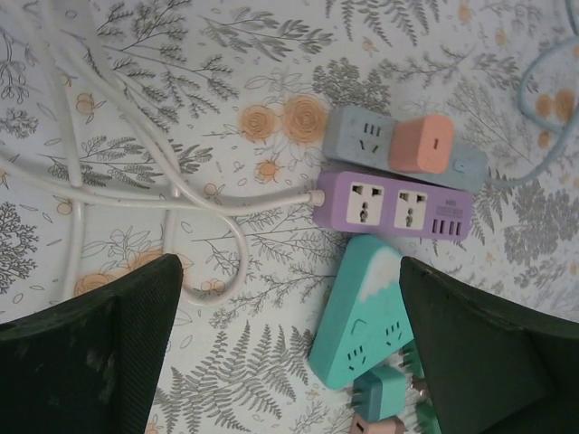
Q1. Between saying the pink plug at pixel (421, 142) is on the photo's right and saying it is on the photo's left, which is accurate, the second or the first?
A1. The first

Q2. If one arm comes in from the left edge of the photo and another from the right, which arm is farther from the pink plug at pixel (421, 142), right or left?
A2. Left

